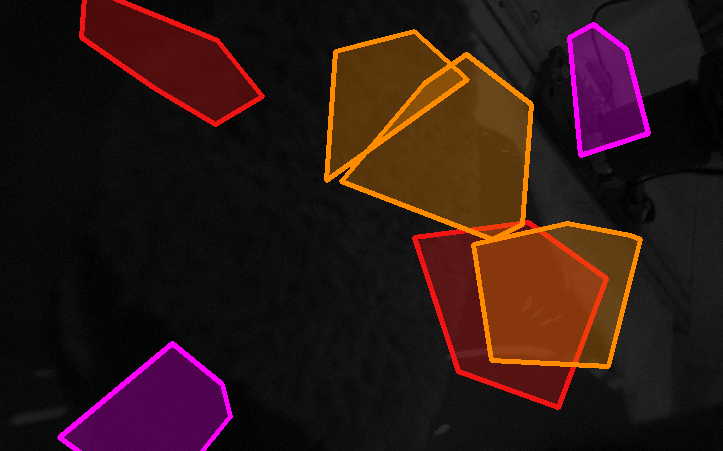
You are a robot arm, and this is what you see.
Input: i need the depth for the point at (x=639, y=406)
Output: 0.251 meters.
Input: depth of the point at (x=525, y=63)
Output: 0.207 meters.
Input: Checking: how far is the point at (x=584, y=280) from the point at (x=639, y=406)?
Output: 0.150 meters.
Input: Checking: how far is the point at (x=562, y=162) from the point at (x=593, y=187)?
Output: 0.043 meters.
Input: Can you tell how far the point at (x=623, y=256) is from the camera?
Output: 0.263 meters.
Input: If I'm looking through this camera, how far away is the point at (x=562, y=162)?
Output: 0.220 meters.
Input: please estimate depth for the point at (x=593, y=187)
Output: 0.232 meters.
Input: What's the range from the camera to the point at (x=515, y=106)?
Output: 0.196 meters.
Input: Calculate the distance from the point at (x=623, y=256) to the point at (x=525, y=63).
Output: 0.214 meters.
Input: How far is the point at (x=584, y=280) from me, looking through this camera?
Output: 0.222 meters.
